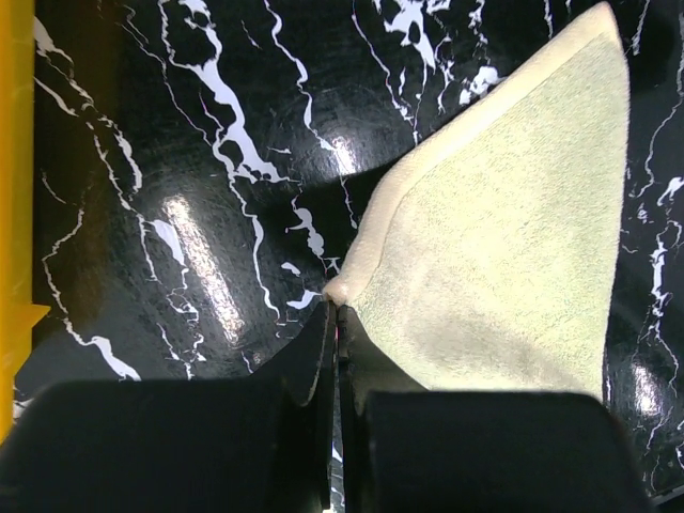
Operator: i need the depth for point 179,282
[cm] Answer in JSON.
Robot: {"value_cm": 22.0}
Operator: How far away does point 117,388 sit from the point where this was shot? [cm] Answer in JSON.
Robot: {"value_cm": 3.4}
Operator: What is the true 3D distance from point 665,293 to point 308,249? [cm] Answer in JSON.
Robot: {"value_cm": 25.7}
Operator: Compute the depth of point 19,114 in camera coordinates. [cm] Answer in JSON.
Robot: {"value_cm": 16.3}
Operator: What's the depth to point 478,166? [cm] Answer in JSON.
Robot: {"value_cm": 22.7}
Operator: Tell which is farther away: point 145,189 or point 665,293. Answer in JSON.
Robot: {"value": "point 665,293"}
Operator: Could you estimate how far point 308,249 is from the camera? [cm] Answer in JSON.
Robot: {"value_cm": 22.8}
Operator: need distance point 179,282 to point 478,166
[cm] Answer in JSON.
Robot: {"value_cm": 17.3}
